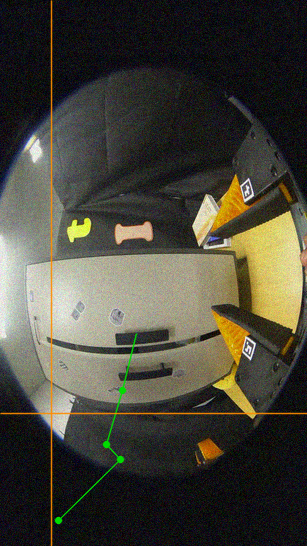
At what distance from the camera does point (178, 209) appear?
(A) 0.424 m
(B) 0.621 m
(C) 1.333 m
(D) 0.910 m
D

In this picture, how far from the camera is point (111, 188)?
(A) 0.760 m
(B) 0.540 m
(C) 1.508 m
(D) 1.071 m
A

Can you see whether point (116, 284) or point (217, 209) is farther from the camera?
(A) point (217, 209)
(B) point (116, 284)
A

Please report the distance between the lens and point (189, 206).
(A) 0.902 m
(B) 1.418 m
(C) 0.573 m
A

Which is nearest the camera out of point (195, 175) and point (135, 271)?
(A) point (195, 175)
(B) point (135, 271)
B

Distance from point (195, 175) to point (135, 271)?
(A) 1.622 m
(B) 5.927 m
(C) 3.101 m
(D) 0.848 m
D

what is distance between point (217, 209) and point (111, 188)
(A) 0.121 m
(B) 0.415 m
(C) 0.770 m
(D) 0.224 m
C

